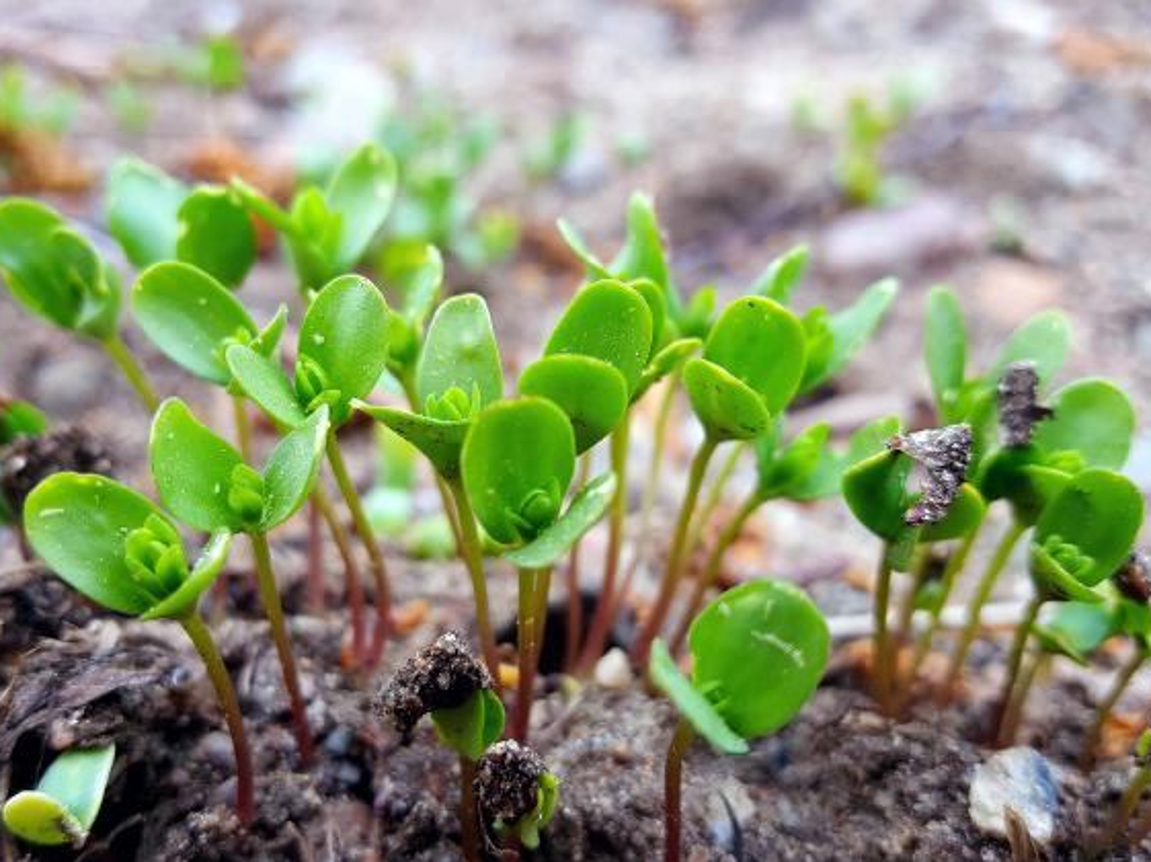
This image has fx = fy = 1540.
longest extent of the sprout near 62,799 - 0.010 metres
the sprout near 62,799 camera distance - 0.126 metres
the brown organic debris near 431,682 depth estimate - 0.114 metres
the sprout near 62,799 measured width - 0.006 metres
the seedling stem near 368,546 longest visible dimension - 0.020 metres
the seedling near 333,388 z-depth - 0.124 metres
